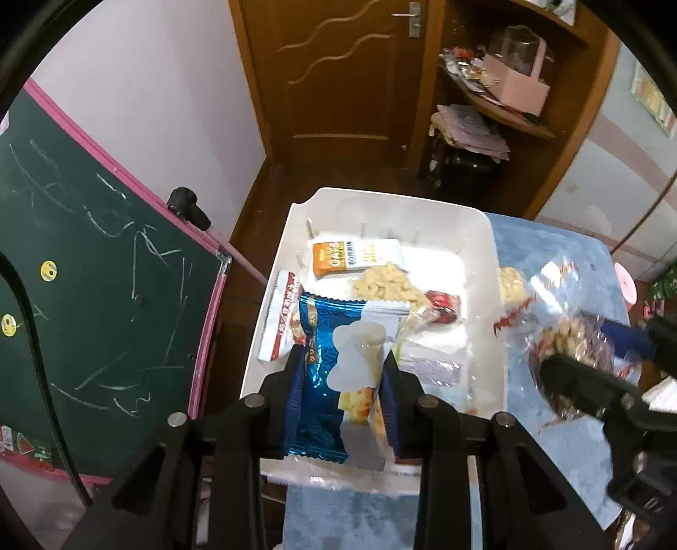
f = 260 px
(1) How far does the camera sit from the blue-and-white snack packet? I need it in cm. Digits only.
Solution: 11.0
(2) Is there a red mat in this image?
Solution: No.
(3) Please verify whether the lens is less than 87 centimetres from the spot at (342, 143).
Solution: No.
